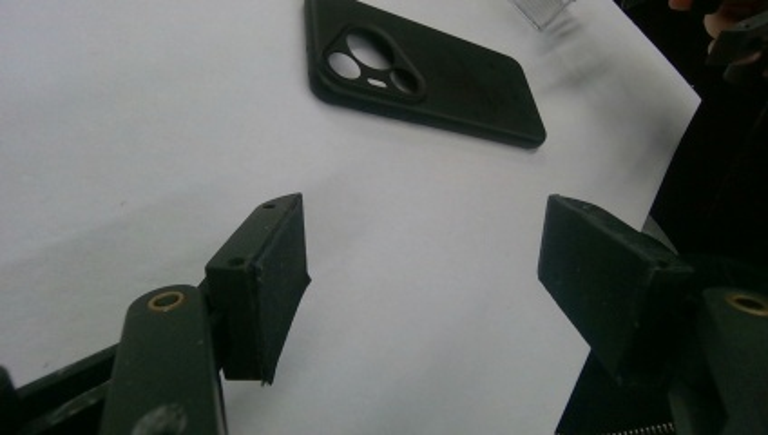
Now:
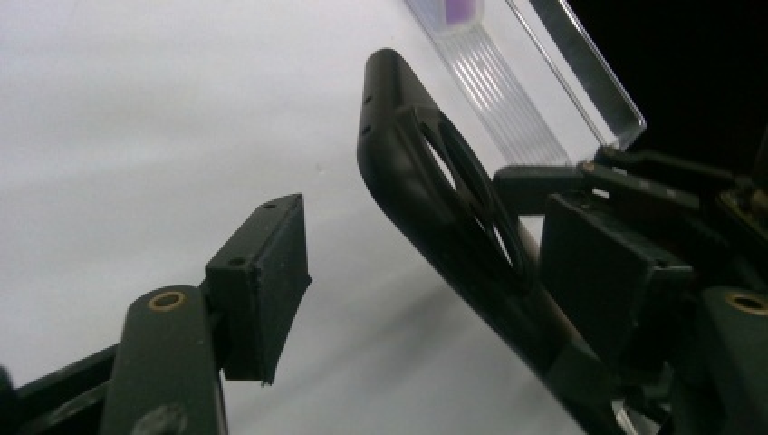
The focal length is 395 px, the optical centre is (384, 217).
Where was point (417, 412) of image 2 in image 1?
[487, 183]
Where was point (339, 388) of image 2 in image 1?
[419, 160]
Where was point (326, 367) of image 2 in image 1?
[404, 144]
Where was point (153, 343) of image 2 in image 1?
on the gripper
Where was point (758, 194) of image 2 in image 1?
moved
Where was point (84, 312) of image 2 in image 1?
[199, 89]
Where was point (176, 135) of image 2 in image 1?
out of view
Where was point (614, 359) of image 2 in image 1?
on the gripper
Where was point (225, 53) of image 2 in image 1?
out of view
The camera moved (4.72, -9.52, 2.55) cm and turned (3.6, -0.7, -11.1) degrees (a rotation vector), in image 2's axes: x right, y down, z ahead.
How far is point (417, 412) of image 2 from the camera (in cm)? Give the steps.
In image 1: (487, 183)
Lens distortion: small
With the camera's turn undone = (487, 183) rotated by (-3.6, 0.7, 11.1) degrees = (494, 229)
Parallax in y = 229 - 412 = -183 px
Pixels from centre = 229 - 217 = 12 px
Depth = (focal length * move down - pixels from centre * move ahead) / parallax = (395 * (-9.52) - 12 * 2.55) / (-183) = (-3760.4 - 30.6) / (-183) = -3791 / (-183) = 20.7 cm
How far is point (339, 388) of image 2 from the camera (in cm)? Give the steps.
In image 1: (419, 160)
Lens distortion: small
With the camera's turn undone = (419, 160) rotated by (-3.6, 0.7, 11.1) degrees = (431, 193)
Parallax in y = 193 - 388 = -195 px
Pixels from centre = 193 - 217 = -24 px
Depth = (focal length * move down - pixels from centre * move ahead) / parallax = (395 * (-9.52) - (-24) * 2.55) / (-195) = (-3760.4 - (-61.2)) / (-195) = -3699.2 / (-195) = 19.0 cm
